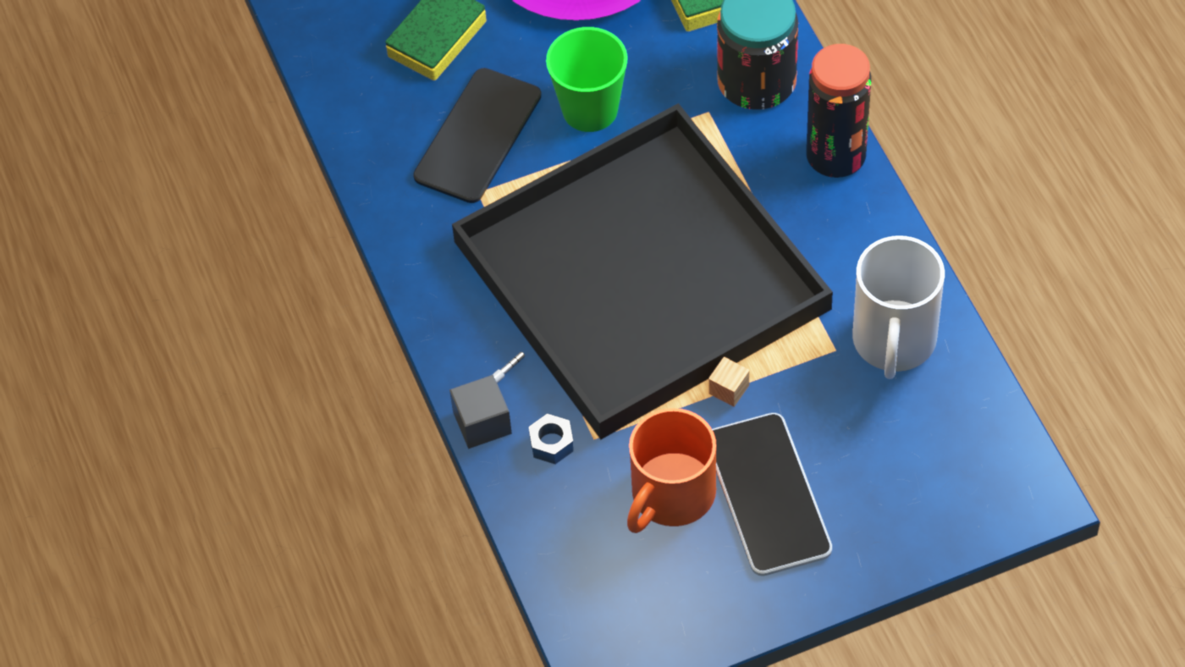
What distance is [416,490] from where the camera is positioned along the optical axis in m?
3.668

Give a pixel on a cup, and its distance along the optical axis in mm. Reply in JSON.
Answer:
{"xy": [587, 76], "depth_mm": 2986}

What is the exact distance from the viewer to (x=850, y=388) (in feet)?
9.180

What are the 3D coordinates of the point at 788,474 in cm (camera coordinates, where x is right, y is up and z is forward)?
(18.4, -13.2, 274.1)

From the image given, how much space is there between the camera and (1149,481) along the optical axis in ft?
11.923

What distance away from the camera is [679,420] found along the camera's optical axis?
271.0cm

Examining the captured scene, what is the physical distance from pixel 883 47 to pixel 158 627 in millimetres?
1271

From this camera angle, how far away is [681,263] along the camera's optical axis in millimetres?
2879

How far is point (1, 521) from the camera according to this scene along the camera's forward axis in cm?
366.7

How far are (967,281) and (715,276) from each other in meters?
1.003

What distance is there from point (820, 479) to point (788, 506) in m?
0.046

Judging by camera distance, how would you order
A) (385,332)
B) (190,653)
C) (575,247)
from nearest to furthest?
1. (575,247)
2. (190,653)
3. (385,332)

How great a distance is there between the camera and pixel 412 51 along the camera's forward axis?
3004mm

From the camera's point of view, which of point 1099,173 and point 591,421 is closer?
point 591,421

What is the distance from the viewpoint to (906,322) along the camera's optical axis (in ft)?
8.966

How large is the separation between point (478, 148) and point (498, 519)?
423 mm

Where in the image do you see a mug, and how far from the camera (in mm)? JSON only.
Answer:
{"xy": [897, 304], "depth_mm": 2842}

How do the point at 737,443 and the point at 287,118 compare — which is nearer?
the point at 737,443

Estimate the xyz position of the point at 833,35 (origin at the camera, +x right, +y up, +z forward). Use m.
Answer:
(0.331, 0.410, 4.026)
